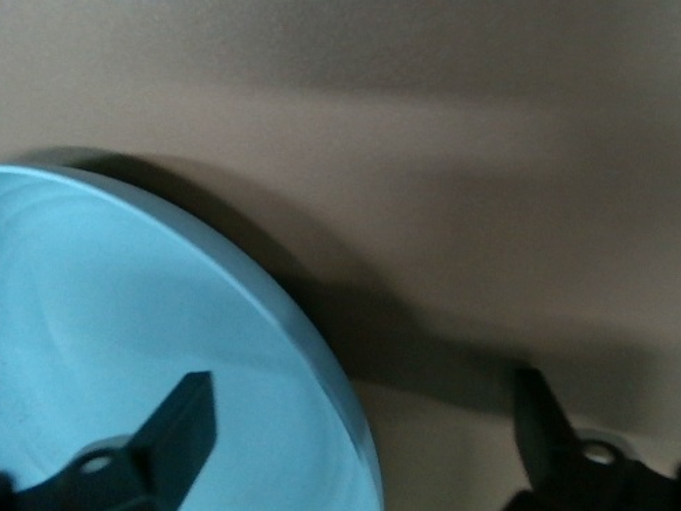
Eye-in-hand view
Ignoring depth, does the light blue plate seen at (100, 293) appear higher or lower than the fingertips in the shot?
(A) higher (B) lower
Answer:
A
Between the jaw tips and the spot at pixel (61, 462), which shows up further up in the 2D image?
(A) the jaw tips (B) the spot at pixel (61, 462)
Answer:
A
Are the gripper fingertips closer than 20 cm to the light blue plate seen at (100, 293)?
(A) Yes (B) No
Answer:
A
